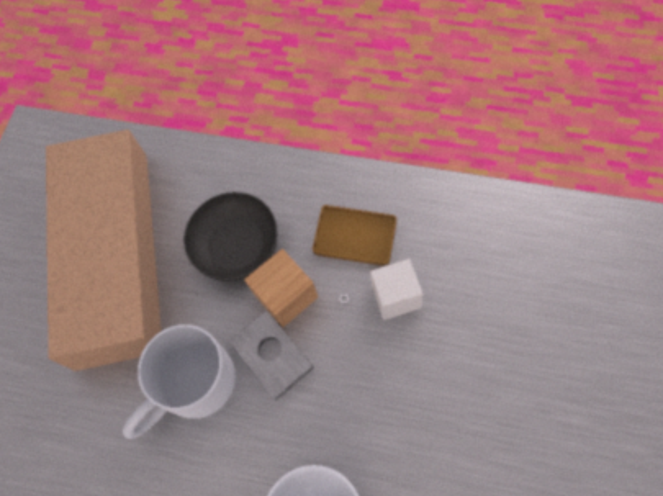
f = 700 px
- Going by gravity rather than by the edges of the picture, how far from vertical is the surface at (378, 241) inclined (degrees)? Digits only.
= 90
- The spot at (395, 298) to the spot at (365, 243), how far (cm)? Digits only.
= 9.8
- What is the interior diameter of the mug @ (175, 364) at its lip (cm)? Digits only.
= 7.6
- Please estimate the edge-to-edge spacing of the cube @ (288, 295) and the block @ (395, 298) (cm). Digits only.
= 5.9
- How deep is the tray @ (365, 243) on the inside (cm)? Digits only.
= 0.8
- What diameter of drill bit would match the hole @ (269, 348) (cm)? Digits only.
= 2.5
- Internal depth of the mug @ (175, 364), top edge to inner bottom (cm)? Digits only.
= 6.1
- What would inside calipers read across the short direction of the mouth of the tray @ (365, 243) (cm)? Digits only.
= 5.4
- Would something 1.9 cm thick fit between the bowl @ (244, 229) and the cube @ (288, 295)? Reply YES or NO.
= NO
